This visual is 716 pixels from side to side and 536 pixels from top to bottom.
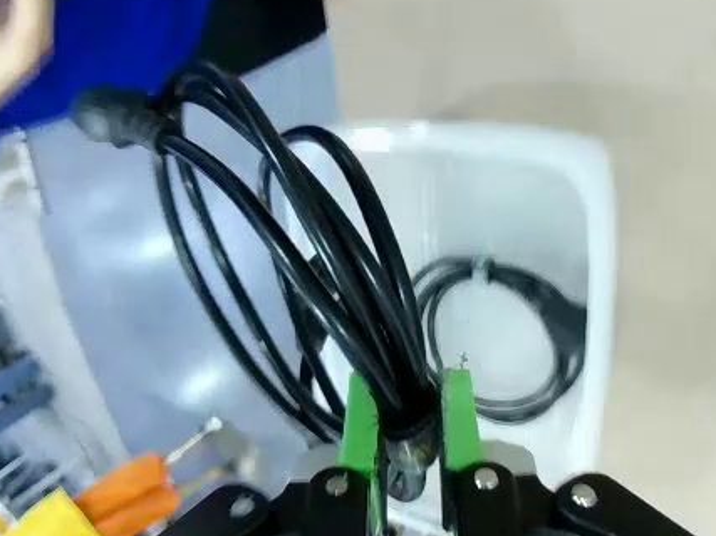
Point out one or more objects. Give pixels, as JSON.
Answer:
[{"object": "clear plastic bin", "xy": [594, 235]}, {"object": "coiled black cable", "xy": [299, 277]}]

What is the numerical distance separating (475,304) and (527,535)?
389 mm

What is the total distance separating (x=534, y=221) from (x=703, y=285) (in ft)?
0.433

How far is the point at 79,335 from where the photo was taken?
322.8cm

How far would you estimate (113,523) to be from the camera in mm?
2303

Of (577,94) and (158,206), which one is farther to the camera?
(158,206)

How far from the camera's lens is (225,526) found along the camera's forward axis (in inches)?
3.90

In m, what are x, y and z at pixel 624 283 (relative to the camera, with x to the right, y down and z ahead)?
(0.193, 0.012, 0.414)

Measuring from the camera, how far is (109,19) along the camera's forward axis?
0.504m

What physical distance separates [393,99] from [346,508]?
1.305ft

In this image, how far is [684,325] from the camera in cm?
39.7

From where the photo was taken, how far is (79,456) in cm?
428.5

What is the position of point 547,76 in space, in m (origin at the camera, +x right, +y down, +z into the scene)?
(0.127, -0.130, 0.384)

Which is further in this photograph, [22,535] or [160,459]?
[160,459]

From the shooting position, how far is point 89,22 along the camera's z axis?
487 mm

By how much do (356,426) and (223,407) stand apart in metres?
2.611

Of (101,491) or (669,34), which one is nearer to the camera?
(669,34)

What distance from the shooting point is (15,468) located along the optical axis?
13.721ft
